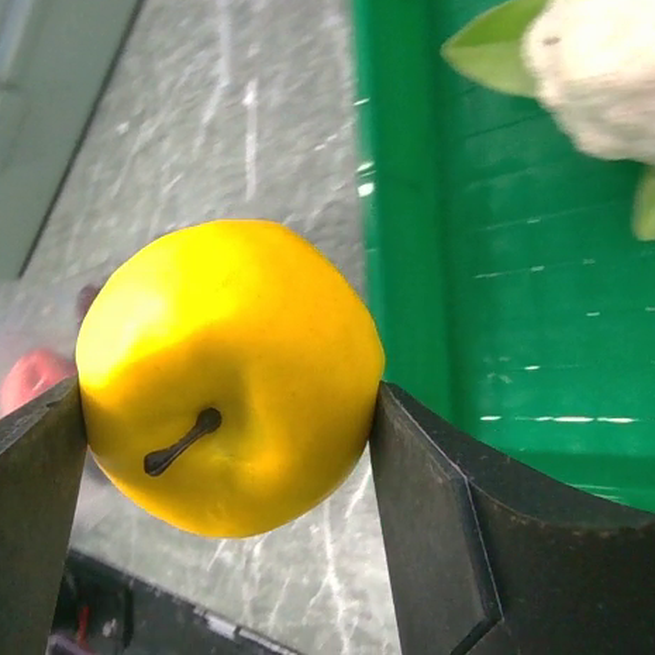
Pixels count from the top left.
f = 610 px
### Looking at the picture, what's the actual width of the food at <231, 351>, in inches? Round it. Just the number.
3

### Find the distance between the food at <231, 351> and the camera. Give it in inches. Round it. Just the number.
5

